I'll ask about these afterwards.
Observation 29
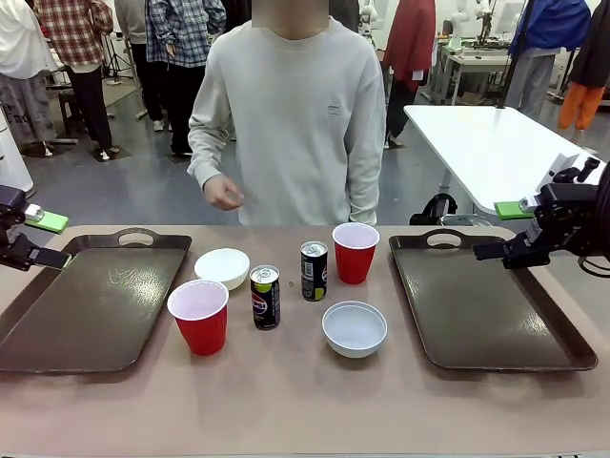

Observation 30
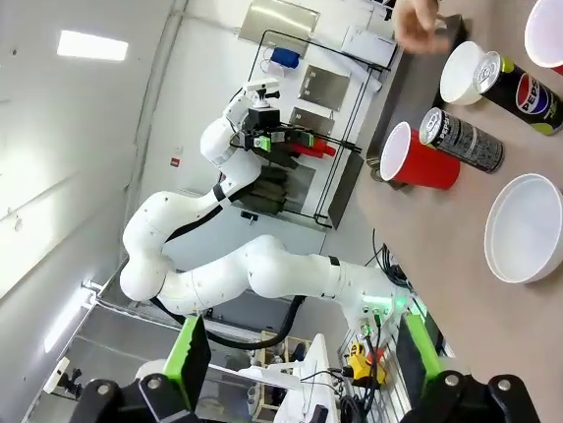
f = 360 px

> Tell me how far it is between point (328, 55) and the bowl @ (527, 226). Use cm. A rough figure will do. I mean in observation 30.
409
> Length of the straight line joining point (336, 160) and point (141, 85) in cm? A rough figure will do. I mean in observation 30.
244
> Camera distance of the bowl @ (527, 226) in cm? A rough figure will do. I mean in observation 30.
33
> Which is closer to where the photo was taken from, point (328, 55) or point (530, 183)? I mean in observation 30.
point (530, 183)
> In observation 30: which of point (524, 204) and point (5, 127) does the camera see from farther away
point (5, 127)
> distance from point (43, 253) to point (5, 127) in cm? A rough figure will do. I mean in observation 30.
104
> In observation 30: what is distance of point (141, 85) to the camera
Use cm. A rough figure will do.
331
